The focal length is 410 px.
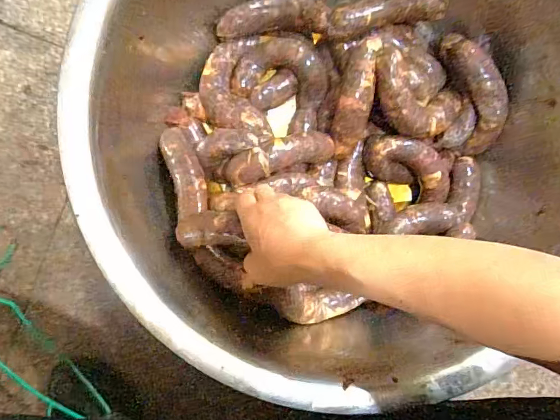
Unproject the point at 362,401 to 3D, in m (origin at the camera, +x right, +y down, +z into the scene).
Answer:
(0.079, 0.186, 0.401)

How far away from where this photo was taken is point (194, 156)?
0.52 metres

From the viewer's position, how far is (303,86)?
0.57 metres

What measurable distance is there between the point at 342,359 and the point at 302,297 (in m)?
0.08

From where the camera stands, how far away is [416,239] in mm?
311

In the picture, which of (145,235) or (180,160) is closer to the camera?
(145,235)

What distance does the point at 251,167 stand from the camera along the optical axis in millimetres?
503

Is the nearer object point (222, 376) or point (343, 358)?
point (222, 376)

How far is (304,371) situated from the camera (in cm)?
42.3

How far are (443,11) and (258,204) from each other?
0.37 m

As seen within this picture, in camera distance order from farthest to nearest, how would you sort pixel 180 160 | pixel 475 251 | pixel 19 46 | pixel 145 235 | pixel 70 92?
pixel 19 46 → pixel 180 160 → pixel 145 235 → pixel 70 92 → pixel 475 251

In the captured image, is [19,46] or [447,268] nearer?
[447,268]

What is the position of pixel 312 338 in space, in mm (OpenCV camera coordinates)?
(39, 160, 509)

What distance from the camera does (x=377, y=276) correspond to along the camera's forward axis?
0.32 meters

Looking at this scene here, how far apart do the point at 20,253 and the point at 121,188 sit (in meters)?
0.24

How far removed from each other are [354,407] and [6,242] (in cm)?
50.1

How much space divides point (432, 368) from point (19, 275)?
542 mm

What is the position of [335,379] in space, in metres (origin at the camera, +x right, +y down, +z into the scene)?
(0.055, 0.172, 0.417)

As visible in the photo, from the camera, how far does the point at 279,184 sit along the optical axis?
1.719 feet

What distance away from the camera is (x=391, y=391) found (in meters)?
0.41

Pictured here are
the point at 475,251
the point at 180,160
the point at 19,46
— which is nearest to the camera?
the point at 475,251

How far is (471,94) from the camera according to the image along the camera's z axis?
1.762ft

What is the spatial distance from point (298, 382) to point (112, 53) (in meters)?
0.38
